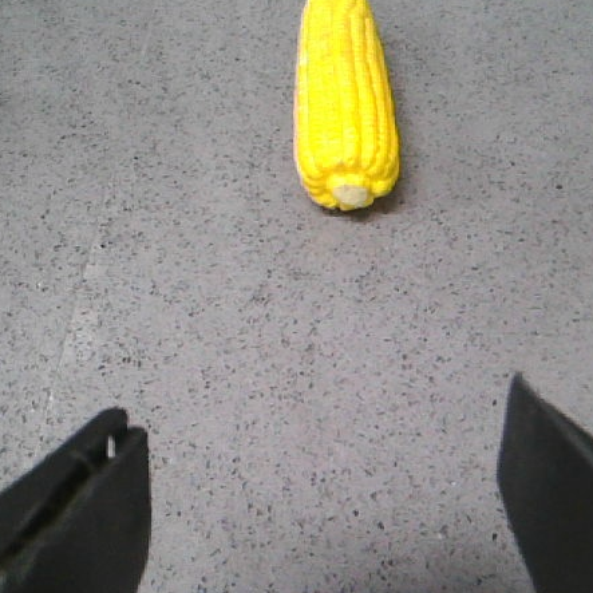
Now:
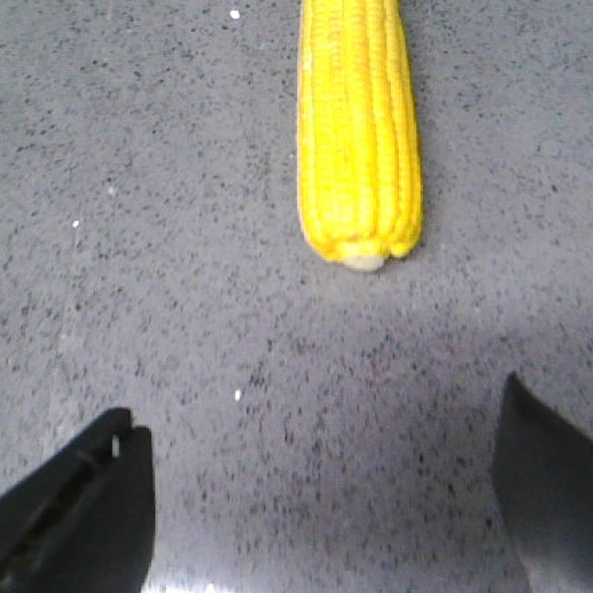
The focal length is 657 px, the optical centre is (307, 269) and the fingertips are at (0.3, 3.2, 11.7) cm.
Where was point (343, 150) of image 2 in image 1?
[331, 104]
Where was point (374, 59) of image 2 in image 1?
[356, 50]
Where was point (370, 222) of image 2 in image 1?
[354, 152]
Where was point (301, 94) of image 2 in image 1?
[298, 81]
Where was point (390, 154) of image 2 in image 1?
[370, 108]
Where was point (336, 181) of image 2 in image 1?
[326, 124]
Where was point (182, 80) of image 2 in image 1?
[201, 93]
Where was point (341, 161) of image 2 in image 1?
[330, 110]
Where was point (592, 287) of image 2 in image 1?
[549, 231]
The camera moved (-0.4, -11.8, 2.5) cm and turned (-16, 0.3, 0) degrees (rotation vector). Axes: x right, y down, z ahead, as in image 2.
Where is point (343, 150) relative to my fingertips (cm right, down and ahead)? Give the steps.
Match in image 1: (331, 104)
Lens distortion: small
Corrected for the turn = (331, 104) rotated by (16, -0.3, 0) degrees = (330, -112)
Shift in y = -112 - 150 = -262 px
Pixels from centre = -112 - 269 = -381 px
Depth = (focal length × move down - pixels from centre × move ahead) / shift = (657 × (-11.8) - (-381) × 2.5) / (-262) = (-7752.6 - (-952.5)) / (-262) = -6800.1 / (-262) = 26.0 cm
Right of the camera = (x - centre x) × depth / focal length = (343 - 307) × 26.0 / 657 = 1.4 cm
Down from the camera = (y - centre y) × depth / focal length = (150 - 269) × 26.0 / 657 = -4.7 cm
From the fingertips = (right, down, depth) - fingertips = (1.4, -4.7, 26.0) - (0.3, 3.2, 11.7) = (1.1, -7.9, 14.3) cm
Between the fingers? no
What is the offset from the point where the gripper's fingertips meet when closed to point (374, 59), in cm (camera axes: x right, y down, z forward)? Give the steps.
Match in image 1: (356, 50)
Lens distortion: small
Corrected for the turn = (356, 50) rotated by (16, -0.3, 0) degrees = (360, -181)
Shift in y = -181 - 59 = -240 px
Pixels from centre = -181 - 269 = -450 px
Depth = (focal length × move down - pixels from centre × move ahead) / shift = (657 × (-11.8) - (-450) × 2.5) / (-240) = (-7752.6 - (-1125)) / (-240) = -6627.6 / (-240) = 27.6 cm
Right of the camera = (x - centre x) × depth / focal length = (374 - 307) × 27.6 / 657 = 2.8 cm
Down from the camera = (y - centre y) × depth / focal length = (59 - 269) × 27.6 / 657 = -8.8 cm
From the fingertips = (right, down, depth) - fingertips = (2.8, -8.8, 27.6) - (0.3, 3.2, 11.7) = (2.5, -12.0, 15.9) cm
Between the fingers? no
